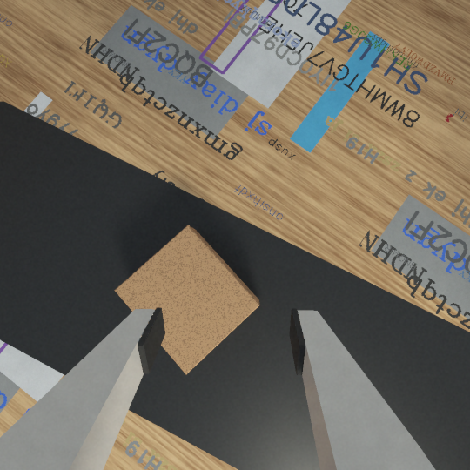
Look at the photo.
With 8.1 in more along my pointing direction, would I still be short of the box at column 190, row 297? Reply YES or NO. NO
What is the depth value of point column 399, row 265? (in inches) 10.4 in
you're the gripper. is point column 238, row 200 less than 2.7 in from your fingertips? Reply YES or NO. NO
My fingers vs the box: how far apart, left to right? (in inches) Left by 1.6 in
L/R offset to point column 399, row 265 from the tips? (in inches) Right by 6.1 in
